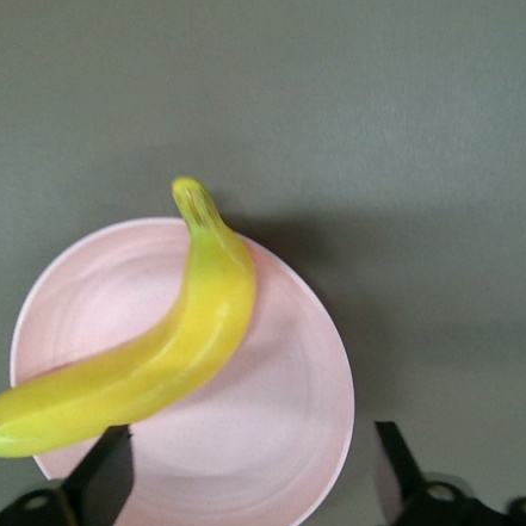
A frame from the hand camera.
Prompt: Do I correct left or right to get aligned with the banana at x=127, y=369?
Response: left

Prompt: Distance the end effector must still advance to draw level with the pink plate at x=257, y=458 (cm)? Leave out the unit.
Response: 10.2

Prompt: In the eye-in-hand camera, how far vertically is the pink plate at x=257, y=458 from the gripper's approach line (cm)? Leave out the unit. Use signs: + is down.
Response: +6.5

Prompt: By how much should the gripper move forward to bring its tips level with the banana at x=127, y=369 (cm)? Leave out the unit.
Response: 7.5

